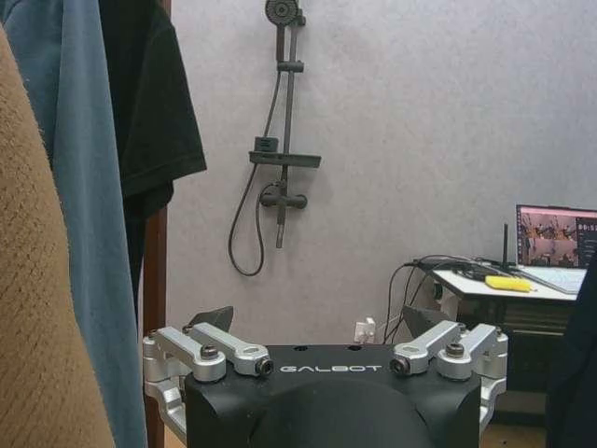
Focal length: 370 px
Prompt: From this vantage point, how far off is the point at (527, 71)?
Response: around 1.47 m

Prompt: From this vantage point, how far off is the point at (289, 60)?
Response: around 1.42 m

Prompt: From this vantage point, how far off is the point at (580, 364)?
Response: around 0.71 m

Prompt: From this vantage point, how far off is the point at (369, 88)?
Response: around 1.49 m

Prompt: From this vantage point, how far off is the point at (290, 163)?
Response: around 1.41 m

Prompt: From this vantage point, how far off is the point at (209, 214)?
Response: around 1.55 m

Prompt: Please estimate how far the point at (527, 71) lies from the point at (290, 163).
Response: around 1.03 m

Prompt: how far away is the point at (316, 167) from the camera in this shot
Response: around 1.44 m

